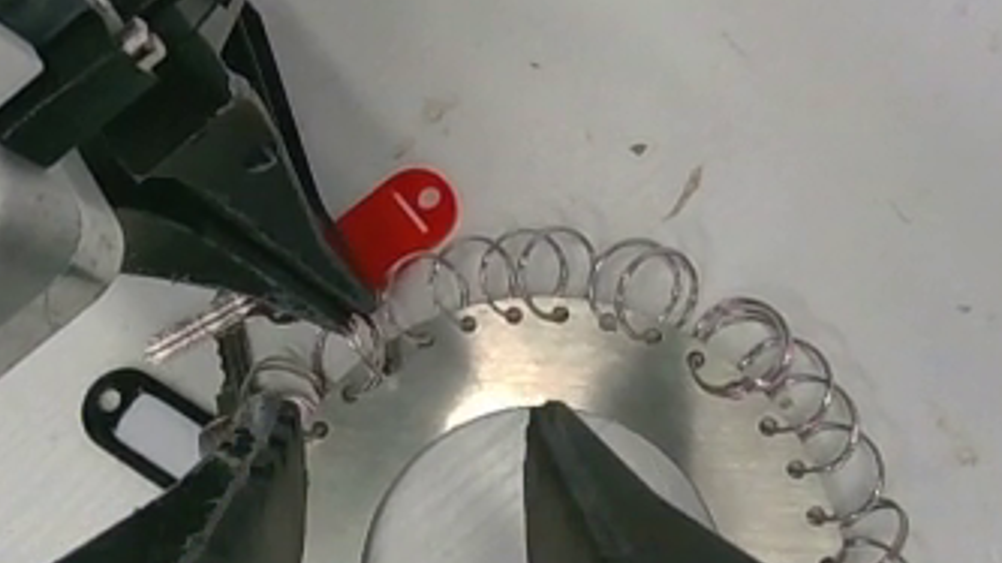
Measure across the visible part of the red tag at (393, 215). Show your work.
Real size ≈ 2.0 cm
Edges: (376, 191), (421, 252)
Size in pixels = √((421 - 376)² + (252 - 191)²) = 76 px
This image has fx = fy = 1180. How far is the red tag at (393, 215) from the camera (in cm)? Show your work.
Distance = focal length × real size / size in pixels = 1180 × 2.0 / 76 = 31.1 cm
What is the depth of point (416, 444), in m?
0.289
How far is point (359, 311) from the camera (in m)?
0.278
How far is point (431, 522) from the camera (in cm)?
28.5
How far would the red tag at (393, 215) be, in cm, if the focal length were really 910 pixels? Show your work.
Distance = focal length × real size / size in pixels = 910 × 2.0 / 76 = 23.9 cm
